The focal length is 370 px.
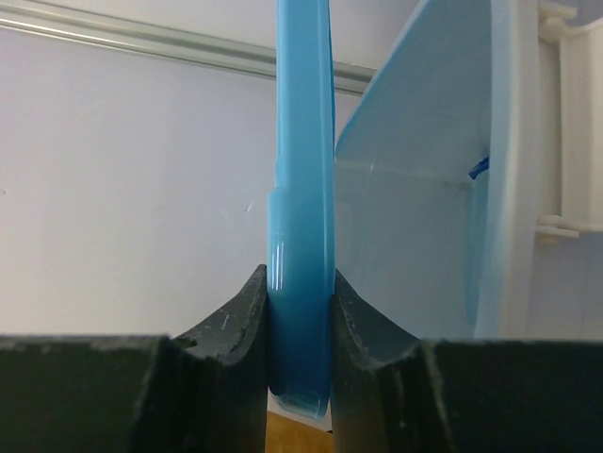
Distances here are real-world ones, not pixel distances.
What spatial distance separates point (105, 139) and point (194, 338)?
1.589 ft

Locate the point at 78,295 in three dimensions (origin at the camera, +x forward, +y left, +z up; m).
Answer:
(0.471, 0.292, -0.084)

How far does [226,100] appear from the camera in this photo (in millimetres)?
498

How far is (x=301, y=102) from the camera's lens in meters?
0.10

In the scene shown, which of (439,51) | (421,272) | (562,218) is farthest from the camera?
(421,272)

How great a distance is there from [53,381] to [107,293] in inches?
19.95

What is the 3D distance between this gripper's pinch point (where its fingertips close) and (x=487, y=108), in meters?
0.27

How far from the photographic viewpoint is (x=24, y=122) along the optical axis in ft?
1.52

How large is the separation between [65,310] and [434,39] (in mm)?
509

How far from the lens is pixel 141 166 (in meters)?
0.48

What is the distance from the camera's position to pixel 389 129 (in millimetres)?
384

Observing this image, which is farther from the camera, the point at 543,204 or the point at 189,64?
the point at 189,64

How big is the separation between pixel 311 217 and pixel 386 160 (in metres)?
0.36

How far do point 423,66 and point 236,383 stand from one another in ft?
0.94

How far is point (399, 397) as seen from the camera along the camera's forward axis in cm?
4.8

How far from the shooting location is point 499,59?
138 mm

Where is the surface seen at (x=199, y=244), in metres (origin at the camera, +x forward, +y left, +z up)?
(0.493, 0.142, -0.019)

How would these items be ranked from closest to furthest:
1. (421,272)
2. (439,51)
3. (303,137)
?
(303,137) → (439,51) → (421,272)

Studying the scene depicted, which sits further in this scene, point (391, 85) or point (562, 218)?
point (391, 85)

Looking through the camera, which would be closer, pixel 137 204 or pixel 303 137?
pixel 303 137

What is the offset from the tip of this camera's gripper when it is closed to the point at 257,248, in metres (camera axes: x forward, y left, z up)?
(0.356, 0.063, -0.005)

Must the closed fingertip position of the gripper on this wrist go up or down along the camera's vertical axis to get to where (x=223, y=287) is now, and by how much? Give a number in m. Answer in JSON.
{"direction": "down", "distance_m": 0.057}

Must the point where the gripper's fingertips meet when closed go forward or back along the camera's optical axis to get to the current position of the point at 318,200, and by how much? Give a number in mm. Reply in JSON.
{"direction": "back", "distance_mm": 46}

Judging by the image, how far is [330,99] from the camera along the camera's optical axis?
104 millimetres

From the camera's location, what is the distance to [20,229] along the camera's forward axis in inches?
18.18

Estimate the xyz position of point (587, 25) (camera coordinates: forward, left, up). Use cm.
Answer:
(14.4, -11.1, 8.1)

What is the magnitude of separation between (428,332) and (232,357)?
0.43m
